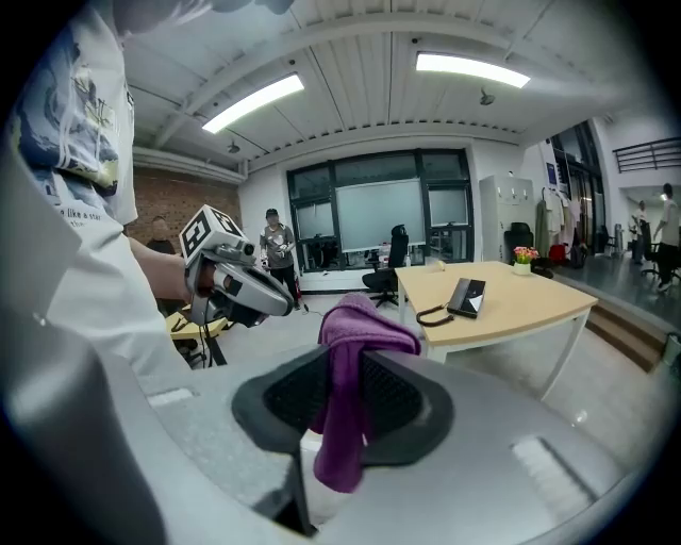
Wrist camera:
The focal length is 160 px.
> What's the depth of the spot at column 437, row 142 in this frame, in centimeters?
198.6
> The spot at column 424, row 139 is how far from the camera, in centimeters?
197.3
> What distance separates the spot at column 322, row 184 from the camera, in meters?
2.780
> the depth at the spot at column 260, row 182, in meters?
2.639
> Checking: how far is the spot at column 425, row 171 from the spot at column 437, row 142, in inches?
21.9
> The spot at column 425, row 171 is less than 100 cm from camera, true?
Nope.
